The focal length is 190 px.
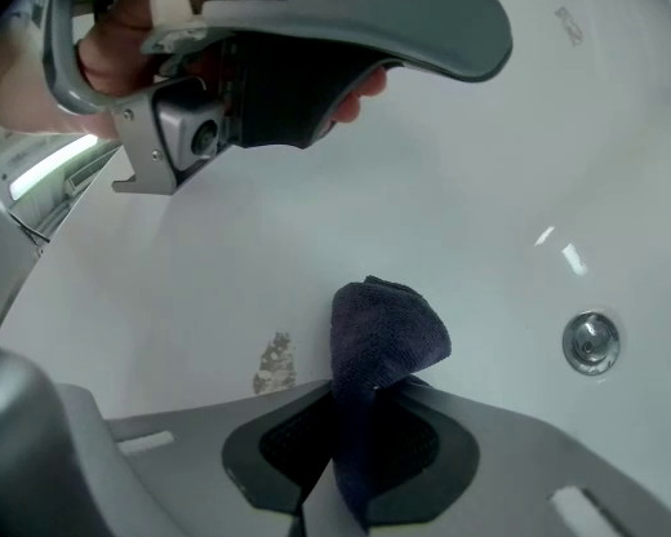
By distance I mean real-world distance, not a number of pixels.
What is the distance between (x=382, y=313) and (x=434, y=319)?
30 mm

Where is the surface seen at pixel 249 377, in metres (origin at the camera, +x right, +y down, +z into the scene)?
(-0.048, 0.058, 0.093)

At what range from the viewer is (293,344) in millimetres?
111

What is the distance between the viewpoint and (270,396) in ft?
0.25

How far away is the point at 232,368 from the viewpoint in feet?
0.30

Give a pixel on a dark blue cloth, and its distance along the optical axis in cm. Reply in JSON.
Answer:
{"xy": [383, 331], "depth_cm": 8.8}

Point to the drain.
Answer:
(590, 341)

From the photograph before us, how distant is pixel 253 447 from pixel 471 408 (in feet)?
0.26

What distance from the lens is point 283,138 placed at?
3.51 inches

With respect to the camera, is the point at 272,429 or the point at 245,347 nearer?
the point at 272,429

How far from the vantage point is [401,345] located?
8.6 centimetres

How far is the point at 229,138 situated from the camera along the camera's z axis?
0.286 feet

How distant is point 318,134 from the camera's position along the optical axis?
0.09 m

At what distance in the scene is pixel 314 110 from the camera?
0.07 m

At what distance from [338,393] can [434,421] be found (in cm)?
4.6

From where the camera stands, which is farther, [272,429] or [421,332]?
[421,332]

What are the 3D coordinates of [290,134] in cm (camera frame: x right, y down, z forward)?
(-2.3, -6.6, 8.7)

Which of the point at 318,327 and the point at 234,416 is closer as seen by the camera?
the point at 234,416

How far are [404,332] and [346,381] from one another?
3.7 cm
